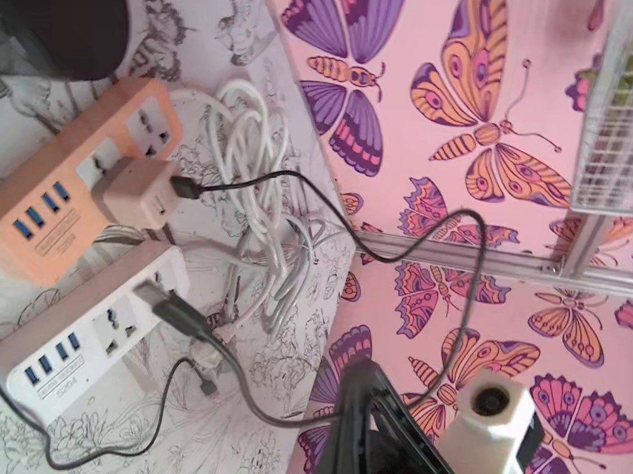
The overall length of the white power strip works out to 15.4 cm.
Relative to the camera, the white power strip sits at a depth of 28.7 cm.
